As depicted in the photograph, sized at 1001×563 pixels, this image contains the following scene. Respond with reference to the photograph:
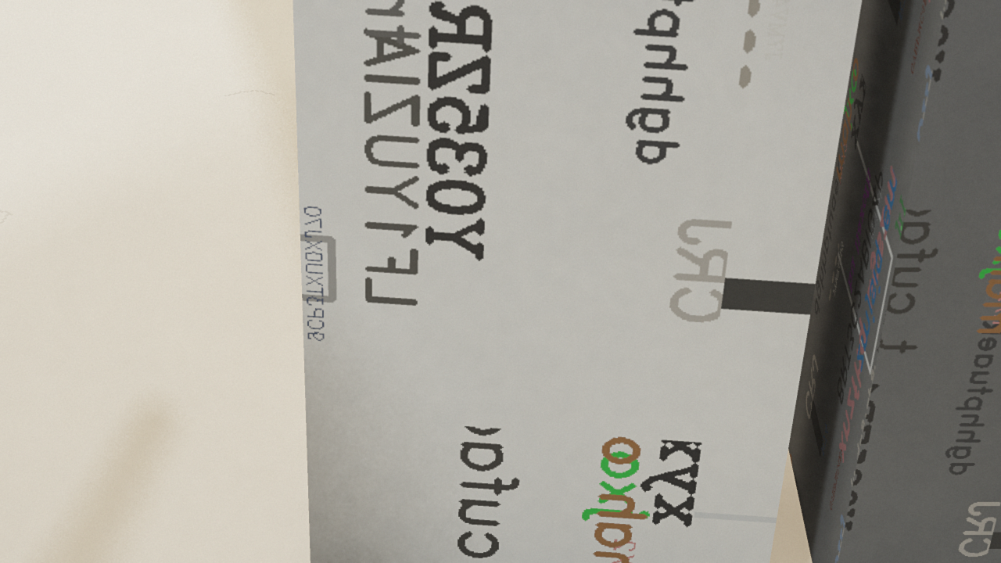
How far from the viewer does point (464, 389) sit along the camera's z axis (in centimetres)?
39.1

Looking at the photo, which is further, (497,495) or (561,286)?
(497,495)

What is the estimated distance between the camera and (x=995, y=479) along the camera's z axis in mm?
392

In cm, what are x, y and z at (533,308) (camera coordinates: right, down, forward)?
(0.6, 0.5, 37.7)

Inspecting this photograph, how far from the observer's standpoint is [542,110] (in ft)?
1.151

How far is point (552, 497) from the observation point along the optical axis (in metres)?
0.407

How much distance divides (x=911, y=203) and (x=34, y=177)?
26.9cm

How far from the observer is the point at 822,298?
42.3cm

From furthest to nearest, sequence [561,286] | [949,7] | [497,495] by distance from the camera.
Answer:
[497,495] > [561,286] > [949,7]

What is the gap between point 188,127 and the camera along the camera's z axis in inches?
21.93

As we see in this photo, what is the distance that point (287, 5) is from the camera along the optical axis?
0.612 meters

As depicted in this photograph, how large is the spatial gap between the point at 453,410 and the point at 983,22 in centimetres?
12.9

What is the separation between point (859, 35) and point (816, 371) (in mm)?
77

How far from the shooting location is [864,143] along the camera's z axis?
0.385 metres

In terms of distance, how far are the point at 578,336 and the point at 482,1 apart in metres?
0.074

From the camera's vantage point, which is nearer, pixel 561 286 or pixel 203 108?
pixel 561 286

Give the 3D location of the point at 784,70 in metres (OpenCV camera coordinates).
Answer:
(0.048, -0.036, 0.343)

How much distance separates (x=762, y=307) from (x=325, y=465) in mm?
95

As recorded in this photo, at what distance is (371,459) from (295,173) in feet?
0.508

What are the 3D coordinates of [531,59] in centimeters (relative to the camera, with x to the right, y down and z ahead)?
(0.5, -3.8, 34.5)

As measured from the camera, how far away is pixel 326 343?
1.266 ft

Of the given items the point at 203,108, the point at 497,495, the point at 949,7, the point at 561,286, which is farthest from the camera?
the point at 203,108

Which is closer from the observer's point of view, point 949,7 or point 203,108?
point 949,7
